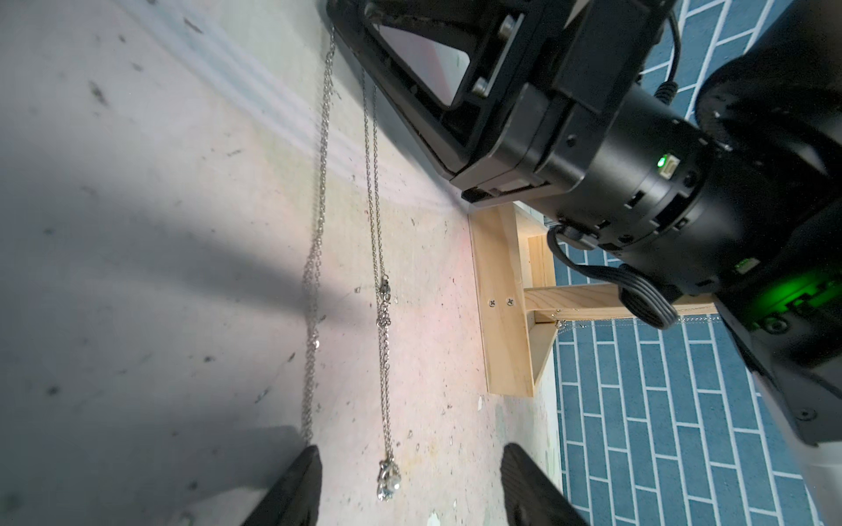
Lateral shift needed to align the end effector with the small pendant at <390, 474> (cm)? Roughly is fine. Answer in a sentence.
The off-center distance of the small pendant at <390, 474> from the gripper centerline is 1 cm to the left.
What's the approach distance from the fingertips to the small pendant at <390, 474> (cm)? Roughly is fine. Answer in a sentence.
To be level with the small pendant at <390, 474>, the gripper must still advance 2 cm.
Figure out if the end effector must move up or down in its own image frame to point at the small pendant at <390, 474>. Answer in a sentence.
Aiming the end effector at the small pendant at <390, 474> requires, in the camera image, a move down.
